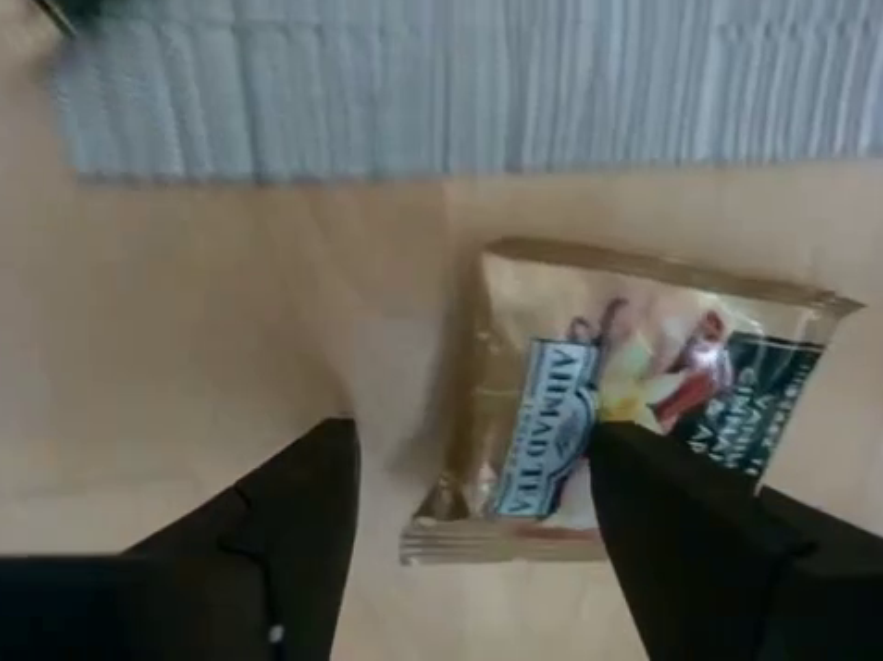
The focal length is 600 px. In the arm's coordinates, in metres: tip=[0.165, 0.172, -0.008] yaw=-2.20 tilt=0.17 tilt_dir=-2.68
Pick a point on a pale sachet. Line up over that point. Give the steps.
Pale sachet: pixel (635, 413)
Going straight down, the gripper lands at: (472, 432)
Gap right in the picture ≈ 0.023 m
Gap up in the picture ≈ 0.011 m
Picture right, in the arm's axes = (cos(yaw), sin(yaw)) = (cos(-2.20), sin(-2.20)) = (-0.589, -0.808)
Picture up, in the arm's axes = (-sin(yaw), cos(yaw)) = (0.808, -0.589)
Move = gap right × picture right + gap up × picture up = 0.023 × (-0.589, -0.808) + 0.011 × (0.808, -0.589) = (-0.005, -0.025) m
Goal = tip + move = (0.165, 0.172) + (-0.005, -0.025) = (0.160, 0.147) m
Length of the move = √((-0.005)² + (-0.025)²) = 0.025 m
Lined up already (within 0.02 m)? 0.025 ≥ 0.02, so no
